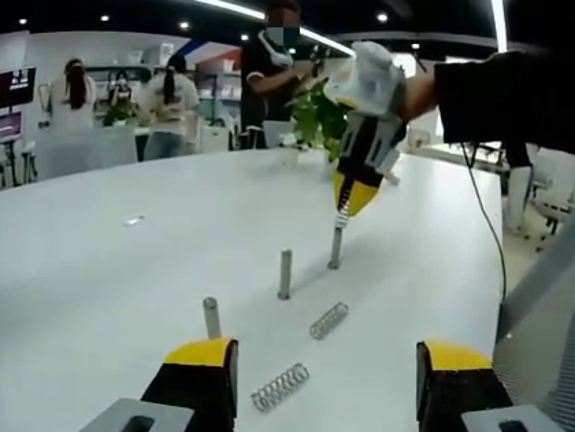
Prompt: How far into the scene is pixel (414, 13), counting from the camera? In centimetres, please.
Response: 326.3 cm.

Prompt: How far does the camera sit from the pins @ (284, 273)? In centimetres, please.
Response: 31.0 cm.

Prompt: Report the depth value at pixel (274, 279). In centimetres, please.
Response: 35.9 cm.

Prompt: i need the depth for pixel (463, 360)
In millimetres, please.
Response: 78 mm.

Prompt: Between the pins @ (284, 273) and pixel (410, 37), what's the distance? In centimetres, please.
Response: 531.9 cm.

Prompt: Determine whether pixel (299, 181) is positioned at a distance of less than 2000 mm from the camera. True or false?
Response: True.

